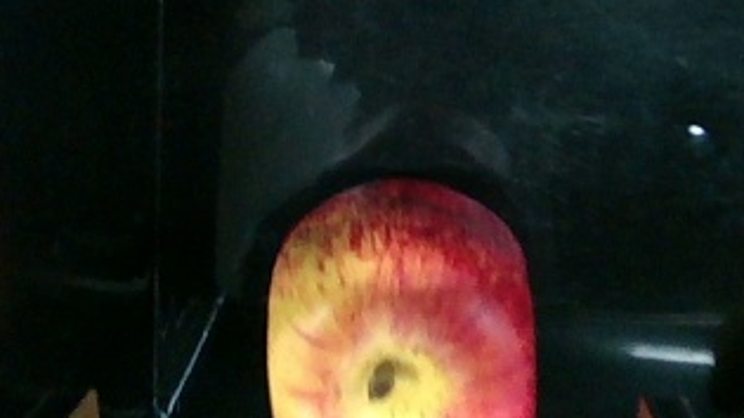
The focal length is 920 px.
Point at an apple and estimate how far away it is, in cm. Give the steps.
Location: (402, 341)
Endpoints: (268, 338), (534, 338)
Size in pixels = 534 − 268 = 266 px
Actual size ≈ 6.0 cm
Depth = focal length × actual size ÷ size in pixels = 920 × 6.0 ÷ 266 = 20.8 cm
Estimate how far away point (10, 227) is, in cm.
18.5
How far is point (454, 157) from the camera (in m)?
0.257
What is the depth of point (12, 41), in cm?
17.7
